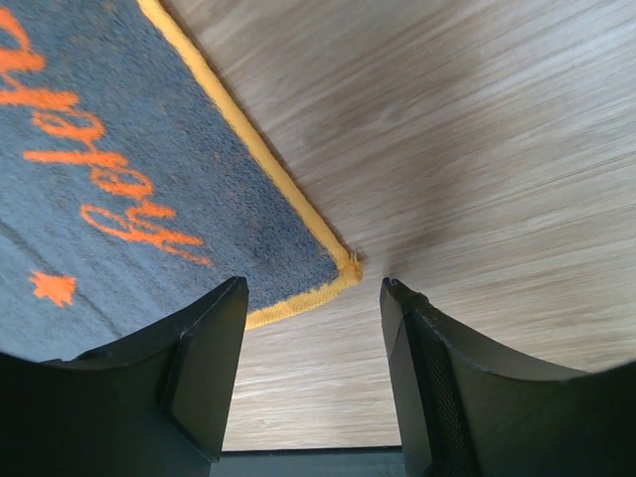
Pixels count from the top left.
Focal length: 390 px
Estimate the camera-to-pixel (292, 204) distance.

~14.4 centimeters

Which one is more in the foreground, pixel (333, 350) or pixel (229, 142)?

pixel (229, 142)

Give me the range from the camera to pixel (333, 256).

~15.2 centimeters

